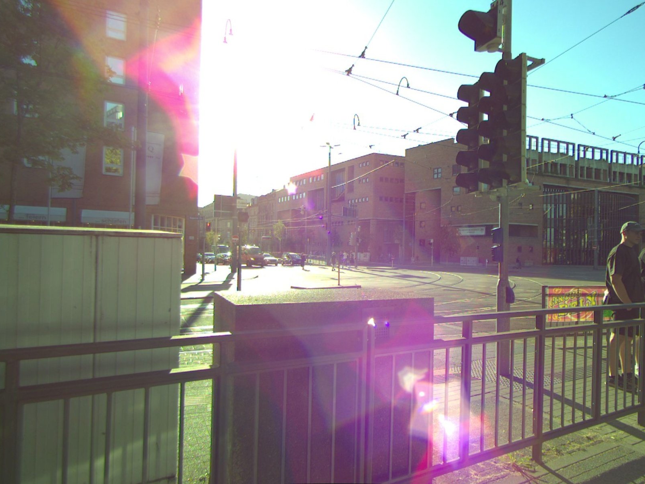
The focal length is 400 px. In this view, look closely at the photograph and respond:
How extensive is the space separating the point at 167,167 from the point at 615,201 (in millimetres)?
71099

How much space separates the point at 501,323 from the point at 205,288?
35.5 feet

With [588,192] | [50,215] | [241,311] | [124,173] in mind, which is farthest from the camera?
[588,192]

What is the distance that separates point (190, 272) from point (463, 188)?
76.2ft

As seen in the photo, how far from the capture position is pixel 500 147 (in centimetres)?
436

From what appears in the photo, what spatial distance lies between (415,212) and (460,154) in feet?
234

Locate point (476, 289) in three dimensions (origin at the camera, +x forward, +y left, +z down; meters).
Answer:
(16.24, -6.41, 1.89)

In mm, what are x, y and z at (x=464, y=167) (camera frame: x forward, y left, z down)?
(5084, -1840, -930)

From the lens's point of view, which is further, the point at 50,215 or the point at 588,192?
the point at 588,192

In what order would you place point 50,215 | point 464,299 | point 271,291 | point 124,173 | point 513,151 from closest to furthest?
point 513,151, point 464,299, point 271,291, point 50,215, point 124,173

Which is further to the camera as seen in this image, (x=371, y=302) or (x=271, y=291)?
(x=271, y=291)

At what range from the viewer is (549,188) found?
63481 millimetres

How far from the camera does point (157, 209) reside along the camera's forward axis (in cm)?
2665

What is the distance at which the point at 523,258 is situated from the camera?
5992 cm

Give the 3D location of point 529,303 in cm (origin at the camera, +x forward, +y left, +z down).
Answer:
(1213, -647, 185)

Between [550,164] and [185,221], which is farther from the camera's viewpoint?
[550,164]

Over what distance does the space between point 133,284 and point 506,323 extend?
39.7 feet

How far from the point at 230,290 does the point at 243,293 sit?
858mm

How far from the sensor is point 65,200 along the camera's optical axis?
79.7ft

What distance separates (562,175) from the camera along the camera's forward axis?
64.9 m

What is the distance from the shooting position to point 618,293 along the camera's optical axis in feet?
14.1

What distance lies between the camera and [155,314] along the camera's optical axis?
9477mm

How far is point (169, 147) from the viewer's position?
27.0m
